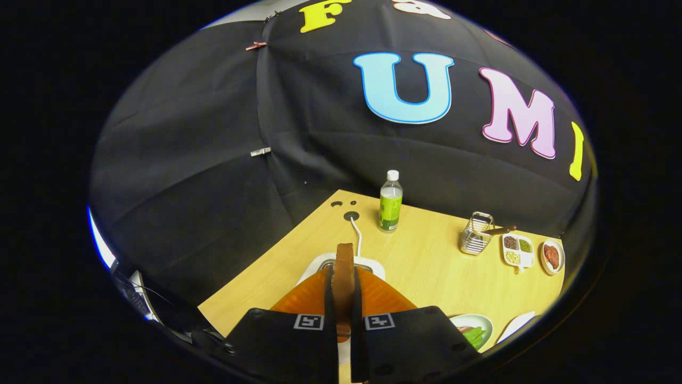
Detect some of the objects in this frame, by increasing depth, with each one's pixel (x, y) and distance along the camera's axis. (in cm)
metal wire basket: [473, 241]; 38.3 cm
blue letter U: [378, 74]; 43.7 cm
green labeled bottle: [391, 193]; 46.1 cm

